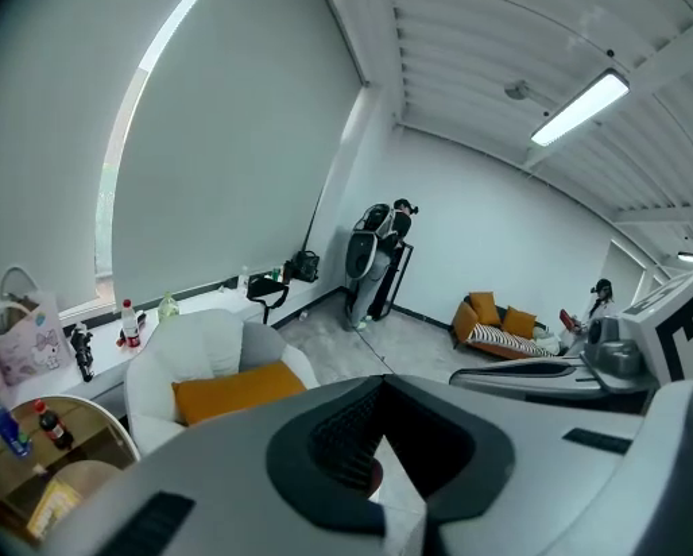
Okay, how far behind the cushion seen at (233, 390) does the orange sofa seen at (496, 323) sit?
around 160 centimeters
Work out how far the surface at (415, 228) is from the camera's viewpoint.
around 273 centimeters
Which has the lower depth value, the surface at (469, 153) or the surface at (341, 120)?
the surface at (341, 120)
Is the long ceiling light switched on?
Yes, it's on.
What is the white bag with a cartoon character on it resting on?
It is resting on the white ledge by the window blinds.
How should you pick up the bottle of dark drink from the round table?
Grip it gently around its body and keep it upright so that it doesn't tip over or get shaken.
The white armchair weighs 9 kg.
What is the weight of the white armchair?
9 kg
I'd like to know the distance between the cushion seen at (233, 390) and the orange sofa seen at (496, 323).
around 295 centimeters
